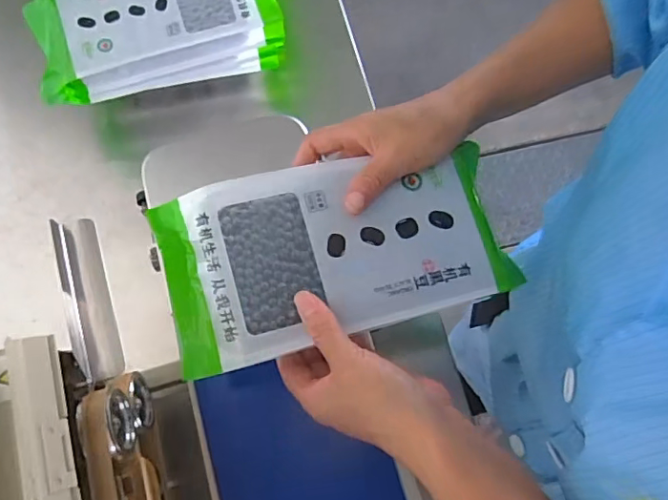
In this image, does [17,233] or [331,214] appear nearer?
[331,214]

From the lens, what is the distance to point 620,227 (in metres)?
0.30

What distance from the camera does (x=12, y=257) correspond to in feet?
2.05

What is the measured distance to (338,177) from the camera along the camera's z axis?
381mm

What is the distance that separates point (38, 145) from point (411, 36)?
1261mm

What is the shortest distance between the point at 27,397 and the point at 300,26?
0.68m

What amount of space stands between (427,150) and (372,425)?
191 mm

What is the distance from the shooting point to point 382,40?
5.317 feet

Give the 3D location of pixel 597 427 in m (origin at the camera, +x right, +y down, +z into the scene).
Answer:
(0.131, 0.088, 0.264)

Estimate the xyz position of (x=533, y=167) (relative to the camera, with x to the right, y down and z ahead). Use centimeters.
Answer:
(54.3, -22.4, 144.7)

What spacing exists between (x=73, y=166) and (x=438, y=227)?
1.662 feet

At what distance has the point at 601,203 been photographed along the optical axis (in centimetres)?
34.1

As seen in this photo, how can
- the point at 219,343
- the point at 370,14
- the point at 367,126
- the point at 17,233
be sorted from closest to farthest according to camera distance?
1. the point at 219,343
2. the point at 367,126
3. the point at 17,233
4. the point at 370,14

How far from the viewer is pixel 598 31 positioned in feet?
1.29

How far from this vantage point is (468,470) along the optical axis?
0.28m

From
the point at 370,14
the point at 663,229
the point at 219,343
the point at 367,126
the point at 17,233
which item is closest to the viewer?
the point at 663,229

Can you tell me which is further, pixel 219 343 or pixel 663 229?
pixel 219 343

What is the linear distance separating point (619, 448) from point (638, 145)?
176mm

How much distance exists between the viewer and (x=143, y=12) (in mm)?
578

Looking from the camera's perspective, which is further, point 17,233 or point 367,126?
point 17,233

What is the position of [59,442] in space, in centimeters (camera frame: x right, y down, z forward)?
(-15.3, 10.7, 29.8)

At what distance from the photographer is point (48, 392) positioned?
30.5 cm

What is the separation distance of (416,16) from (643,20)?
1420 millimetres
